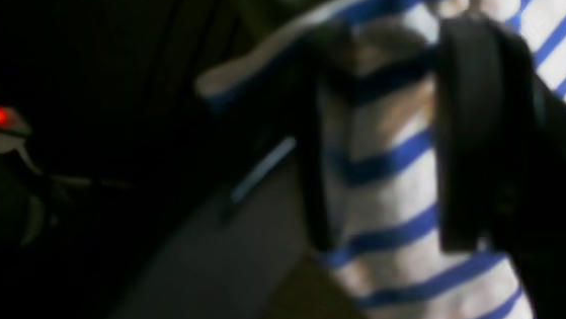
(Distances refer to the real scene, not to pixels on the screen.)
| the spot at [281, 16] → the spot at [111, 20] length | 67.3 centimeters. |
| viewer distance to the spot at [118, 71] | 76.4 centimeters. |
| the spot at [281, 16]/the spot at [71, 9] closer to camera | The spot at [281, 16]. |
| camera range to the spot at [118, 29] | 74.9 centimeters. |
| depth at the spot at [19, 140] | 74.3 centimeters. |
